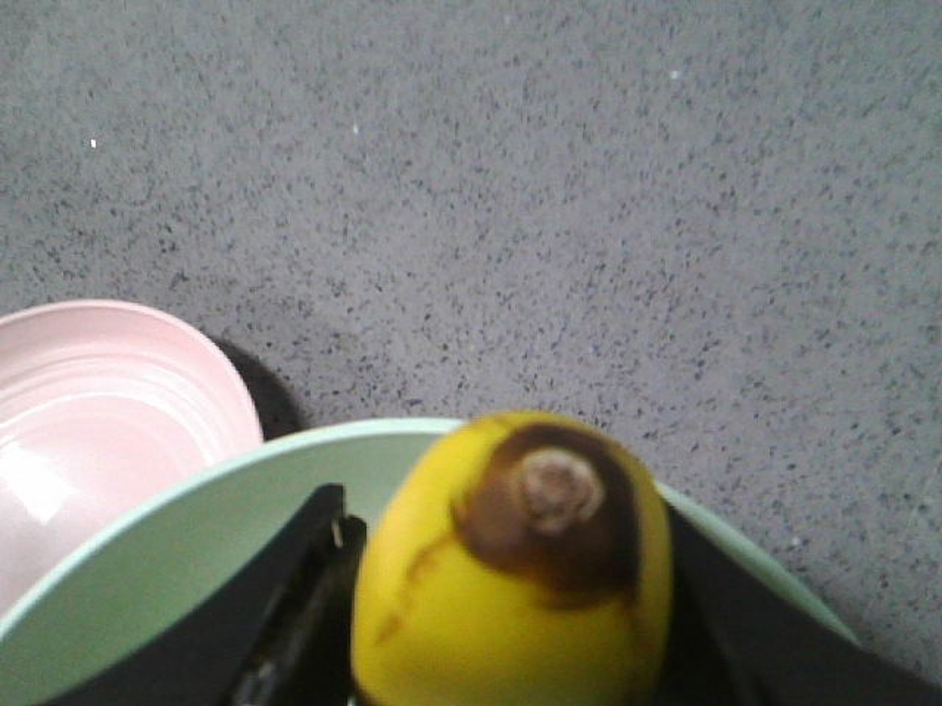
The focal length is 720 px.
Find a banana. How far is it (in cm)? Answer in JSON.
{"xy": [515, 581], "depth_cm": 7.1}
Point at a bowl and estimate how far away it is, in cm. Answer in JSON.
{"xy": [122, 400], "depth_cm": 28.9}
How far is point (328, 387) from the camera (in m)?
0.282
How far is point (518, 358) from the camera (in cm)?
27.5
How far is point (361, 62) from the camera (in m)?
0.384
